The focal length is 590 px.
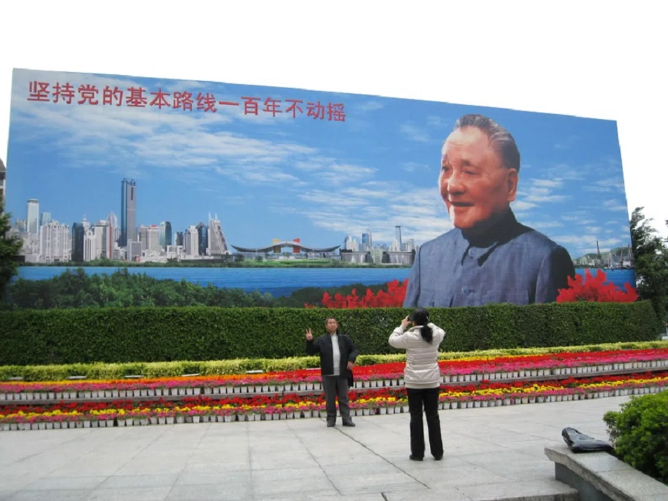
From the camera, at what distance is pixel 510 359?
1445cm

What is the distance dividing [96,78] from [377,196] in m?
10.1

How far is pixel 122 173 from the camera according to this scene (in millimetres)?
18688

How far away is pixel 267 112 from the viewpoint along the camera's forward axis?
20.4m

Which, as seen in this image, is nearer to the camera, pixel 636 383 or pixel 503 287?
pixel 636 383

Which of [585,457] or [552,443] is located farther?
[552,443]

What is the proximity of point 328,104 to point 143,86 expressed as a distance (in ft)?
20.4

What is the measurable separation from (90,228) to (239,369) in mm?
8229

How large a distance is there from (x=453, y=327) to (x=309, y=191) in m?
6.76

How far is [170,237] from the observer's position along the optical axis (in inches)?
745

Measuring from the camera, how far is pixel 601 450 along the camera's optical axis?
4523 mm

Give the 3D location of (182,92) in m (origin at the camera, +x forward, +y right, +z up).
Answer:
(19.56, -4.98, 5.19)

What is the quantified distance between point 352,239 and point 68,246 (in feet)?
29.9

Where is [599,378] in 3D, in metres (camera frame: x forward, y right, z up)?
(12.45, 5.55, -2.69)

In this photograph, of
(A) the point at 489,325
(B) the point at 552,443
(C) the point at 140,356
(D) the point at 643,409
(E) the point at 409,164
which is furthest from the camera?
(E) the point at 409,164

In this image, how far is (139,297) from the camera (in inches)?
719

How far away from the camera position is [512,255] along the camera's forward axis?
2183cm

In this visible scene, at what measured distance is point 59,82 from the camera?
18594mm

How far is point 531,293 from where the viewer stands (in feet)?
70.6

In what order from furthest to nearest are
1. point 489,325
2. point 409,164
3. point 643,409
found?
point 409,164, point 489,325, point 643,409

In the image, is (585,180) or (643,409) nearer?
(643,409)

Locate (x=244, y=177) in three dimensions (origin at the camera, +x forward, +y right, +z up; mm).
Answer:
(19844, -2977, 2441)

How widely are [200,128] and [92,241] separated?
4983 mm
